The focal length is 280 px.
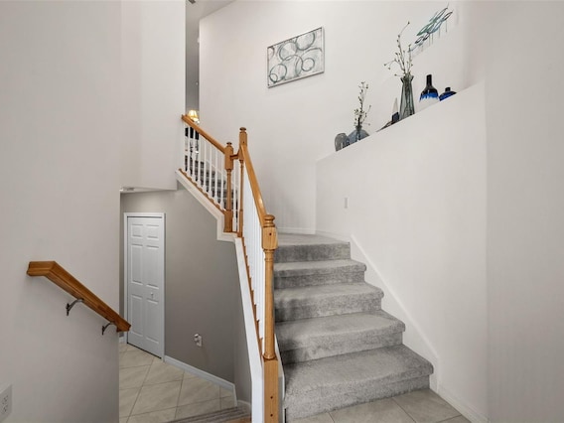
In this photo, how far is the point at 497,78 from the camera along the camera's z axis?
139cm

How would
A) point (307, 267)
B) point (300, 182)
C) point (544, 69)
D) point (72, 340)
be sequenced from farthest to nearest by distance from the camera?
point (300, 182), point (307, 267), point (72, 340), point (544, 69)

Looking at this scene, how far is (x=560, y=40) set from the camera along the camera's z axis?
110cm

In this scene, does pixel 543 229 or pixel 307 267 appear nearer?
pixel 543 229

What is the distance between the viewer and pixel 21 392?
129 cm

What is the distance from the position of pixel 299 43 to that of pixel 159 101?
2128mm

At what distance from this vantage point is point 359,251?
2683mm

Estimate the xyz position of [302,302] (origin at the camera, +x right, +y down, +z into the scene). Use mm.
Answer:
(156, 693, 2138)

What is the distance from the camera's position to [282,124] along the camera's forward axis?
4259 millimetres

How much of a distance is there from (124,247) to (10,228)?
374 centimetres

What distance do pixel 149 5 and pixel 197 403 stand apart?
4760mm

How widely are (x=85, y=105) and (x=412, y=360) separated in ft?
8.69

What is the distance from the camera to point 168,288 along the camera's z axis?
13.3 ft

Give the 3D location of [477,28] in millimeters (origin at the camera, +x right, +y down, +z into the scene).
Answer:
(1217, -1141, 1734)

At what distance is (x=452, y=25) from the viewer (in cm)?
222

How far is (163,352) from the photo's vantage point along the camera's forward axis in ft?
13.6

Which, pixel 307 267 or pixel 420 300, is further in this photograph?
pixel 307 267

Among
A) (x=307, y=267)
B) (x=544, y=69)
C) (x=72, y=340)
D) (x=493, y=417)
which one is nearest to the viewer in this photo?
(x=544, y=69)

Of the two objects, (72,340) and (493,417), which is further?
(72,340)

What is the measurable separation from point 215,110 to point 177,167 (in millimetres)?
1866

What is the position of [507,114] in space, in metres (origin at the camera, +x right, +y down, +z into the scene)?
(1.08, -0.46, 1.33)

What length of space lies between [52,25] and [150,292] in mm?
3676

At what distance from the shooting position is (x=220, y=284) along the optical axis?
3417mm
